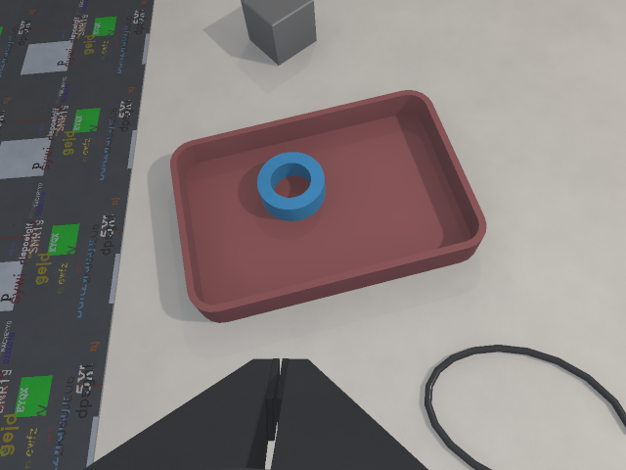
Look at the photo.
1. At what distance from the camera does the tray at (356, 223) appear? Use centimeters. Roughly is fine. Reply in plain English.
From the viewpoint of this photo, the tray at (356, 223) is 38 centimeters away.
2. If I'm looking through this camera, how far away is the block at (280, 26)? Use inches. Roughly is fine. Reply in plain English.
The distance from the camera to the block at (280, 26) is 17 inches.
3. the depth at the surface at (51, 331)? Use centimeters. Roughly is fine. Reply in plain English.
The estimated depth of the surface at (51, 331) from the camera is 116 centimeters.
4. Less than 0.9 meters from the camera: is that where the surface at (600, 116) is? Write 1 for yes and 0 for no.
1
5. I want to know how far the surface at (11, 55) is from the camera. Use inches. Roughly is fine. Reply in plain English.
The surface at (11, 55) sits 62 inches from the camera.
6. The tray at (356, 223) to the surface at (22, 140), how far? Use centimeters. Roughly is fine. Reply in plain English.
As the crow flies, the tray at (356, 223) to the surface at (22, 140) is 139 centimeters.
